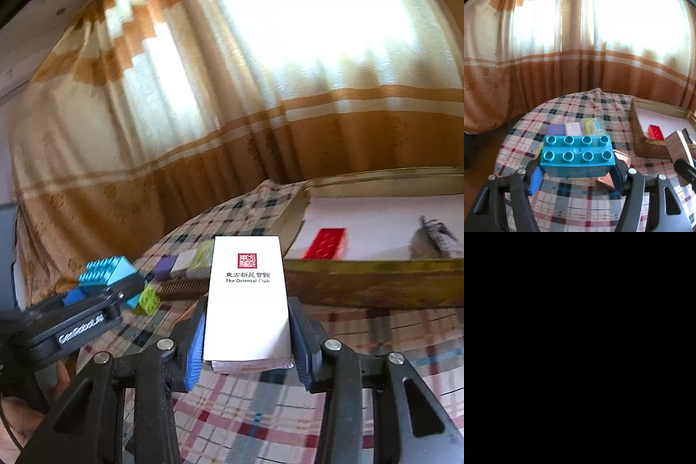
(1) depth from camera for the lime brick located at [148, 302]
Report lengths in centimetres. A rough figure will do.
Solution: 27 centimeters
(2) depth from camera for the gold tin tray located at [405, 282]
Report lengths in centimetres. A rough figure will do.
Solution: 12 centimeters
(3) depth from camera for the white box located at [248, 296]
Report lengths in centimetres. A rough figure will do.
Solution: 10 centimeters
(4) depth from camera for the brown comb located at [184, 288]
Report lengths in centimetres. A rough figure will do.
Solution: 27 centimeters
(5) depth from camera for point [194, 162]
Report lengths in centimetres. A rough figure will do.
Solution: 102 centimeters
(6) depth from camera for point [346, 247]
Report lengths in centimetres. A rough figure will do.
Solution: 21 centimeters
